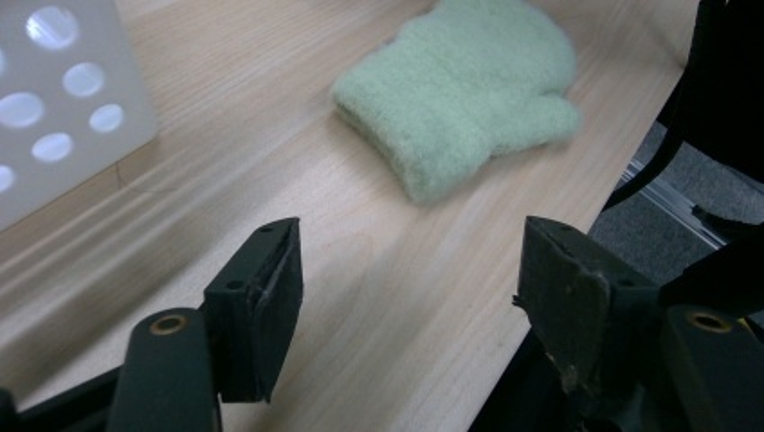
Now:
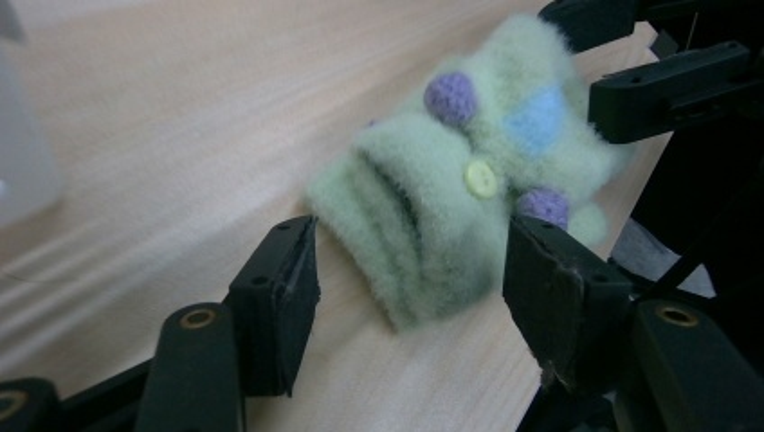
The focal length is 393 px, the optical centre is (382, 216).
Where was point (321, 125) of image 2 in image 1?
[343, 65]
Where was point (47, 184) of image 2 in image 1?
[149, 118]
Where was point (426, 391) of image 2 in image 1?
[461, 261]
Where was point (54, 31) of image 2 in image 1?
[137, 27]
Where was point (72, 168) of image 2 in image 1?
[163, 116]
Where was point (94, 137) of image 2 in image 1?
[174, 94]
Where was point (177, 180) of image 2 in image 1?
[236, 118]
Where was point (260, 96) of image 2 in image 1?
[290, 50]
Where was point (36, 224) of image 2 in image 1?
[146, 155]
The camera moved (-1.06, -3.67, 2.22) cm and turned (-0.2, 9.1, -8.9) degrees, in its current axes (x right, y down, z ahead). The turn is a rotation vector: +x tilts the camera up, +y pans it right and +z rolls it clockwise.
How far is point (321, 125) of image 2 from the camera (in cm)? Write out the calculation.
Match in image 1: (343, 65)
Lens distortion: small
Without the rotation = (343, 65) rotated by (0.2, -9.1, 8.9) degrees = (304, 51)
Shift in y = 51 - 125 = -74 px
Pixels from centre = 51 - 216 = -165 px
Depth = (focal length × move down - pixels from centre × move ahead) / shift = (393 × (-3.67) - (-165) × 2.22) / (-74) = (-1442.31 - (-366.3)) / (-74) = -1076.01 / (-74) = 14.5 cm
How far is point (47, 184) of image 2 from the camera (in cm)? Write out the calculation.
Match in image 1: (149, 118)
Lens distortion: small
Without the rotation = (149, 118) rotated by (0.2, -9.1, 8.9) degrees = (76, 61)
Shift in y = 61 - 184 = -123 px
Pixels from centre = 61 - 216 = -155 px
Depth = (focal length × move down - pixels from centre × move ahead) / shift = (393 × (-3.67) - (-155) × 2.22) / (-123) = (-1442.31 - (-344.1)) / (-123) = -1098.21 / (-123) = 8.9 cm
